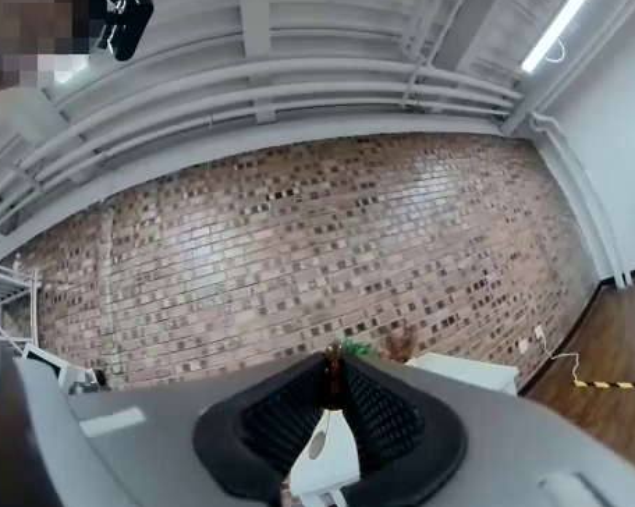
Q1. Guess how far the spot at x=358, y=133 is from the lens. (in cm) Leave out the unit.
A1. 150

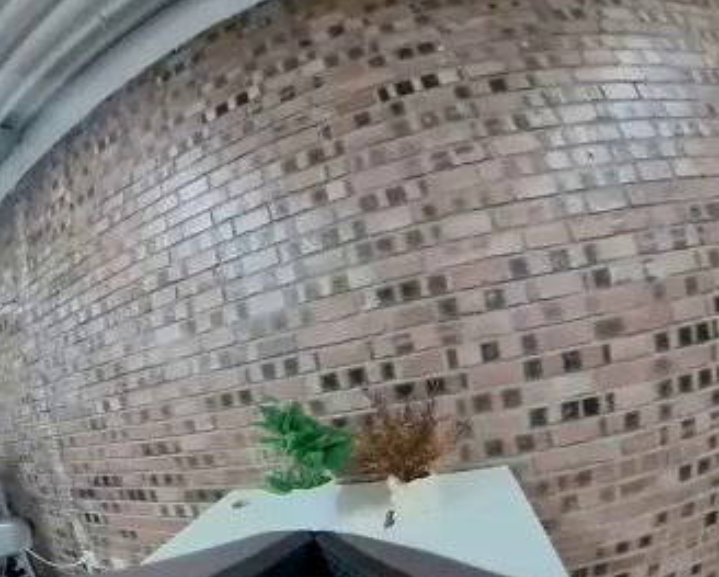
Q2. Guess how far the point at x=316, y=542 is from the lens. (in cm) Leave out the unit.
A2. 9

